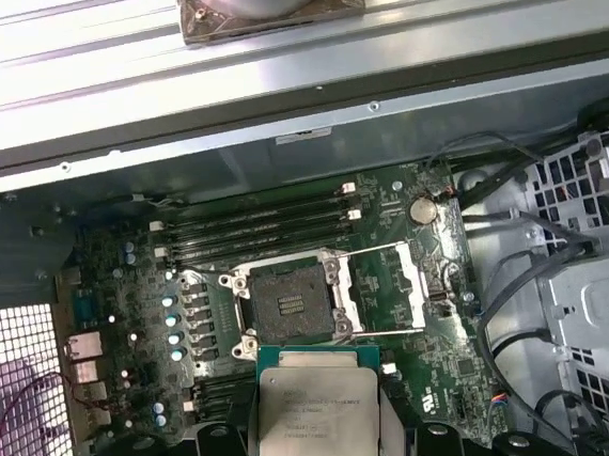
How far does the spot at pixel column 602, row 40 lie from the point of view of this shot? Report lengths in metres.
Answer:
Looking through the camera, the spot at pixel column 602, row 40 is about 0.189 metres away.
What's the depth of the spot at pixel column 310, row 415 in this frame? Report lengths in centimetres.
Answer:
The spot at pixel column 310, row 415 lies at roughly 15.2 centimetres from the camera.
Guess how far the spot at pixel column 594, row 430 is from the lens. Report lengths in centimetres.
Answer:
The range from the camera to the spot at pixel column 594, row 430 is 27.0 centimetres.
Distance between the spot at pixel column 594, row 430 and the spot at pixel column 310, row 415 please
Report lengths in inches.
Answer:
The distance of the spot at pixel column 594, row 430 from the spot at pixel column 310, row 415 is about 8.9 inches.
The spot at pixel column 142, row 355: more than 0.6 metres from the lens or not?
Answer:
no
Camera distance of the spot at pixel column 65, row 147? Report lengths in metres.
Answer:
Seen from the camera, the spot at pixel column 65, row 147 lies at a depth of 0.183 metres.
